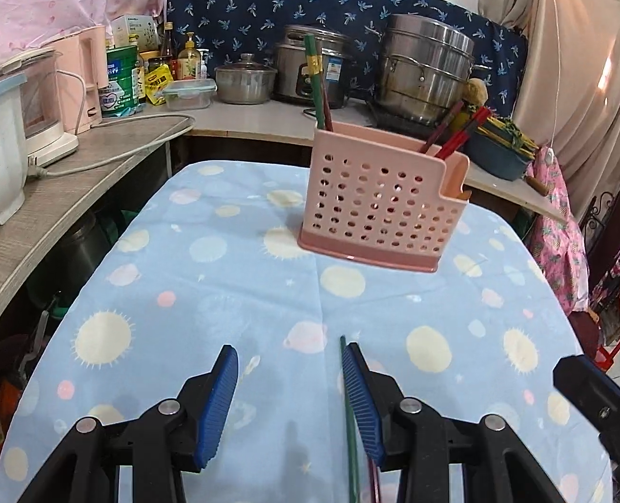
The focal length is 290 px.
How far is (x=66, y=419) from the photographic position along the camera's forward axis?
14.5 centimetres

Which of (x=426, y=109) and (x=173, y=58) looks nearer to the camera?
(x=426, y=109)

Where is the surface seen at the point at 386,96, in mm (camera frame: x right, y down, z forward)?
(228, -455, 755)

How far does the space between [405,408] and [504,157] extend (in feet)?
2.71

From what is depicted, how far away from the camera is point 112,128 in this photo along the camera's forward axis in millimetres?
476

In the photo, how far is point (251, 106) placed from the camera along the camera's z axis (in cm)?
75.7

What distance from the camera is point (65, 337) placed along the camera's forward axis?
7.94 inches

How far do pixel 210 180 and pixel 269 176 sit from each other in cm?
10.1

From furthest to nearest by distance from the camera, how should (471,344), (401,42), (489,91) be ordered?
(489,91) > (401,42) > (471,344)

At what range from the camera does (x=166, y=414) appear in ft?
0.22

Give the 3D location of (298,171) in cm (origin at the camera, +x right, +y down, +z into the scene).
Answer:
(-1.9, -14.8, 52.8)

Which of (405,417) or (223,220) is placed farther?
(223,220)

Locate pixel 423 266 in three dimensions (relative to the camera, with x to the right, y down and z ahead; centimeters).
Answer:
(14.6, 1.8, 35.5)

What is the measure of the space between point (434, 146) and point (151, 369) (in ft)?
1.24

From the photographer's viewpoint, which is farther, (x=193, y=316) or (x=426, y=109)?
(x=426, y=109)

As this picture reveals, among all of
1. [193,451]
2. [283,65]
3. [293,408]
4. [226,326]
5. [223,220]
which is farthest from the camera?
[283,65]

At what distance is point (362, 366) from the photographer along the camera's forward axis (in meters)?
0.10

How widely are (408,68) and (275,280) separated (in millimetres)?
695

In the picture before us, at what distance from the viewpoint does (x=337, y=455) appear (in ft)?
0.58

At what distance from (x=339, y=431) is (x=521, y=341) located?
0.26 metres

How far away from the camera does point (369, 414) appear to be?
0.08 meters

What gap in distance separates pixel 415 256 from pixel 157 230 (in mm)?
327

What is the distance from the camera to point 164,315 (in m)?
0.25
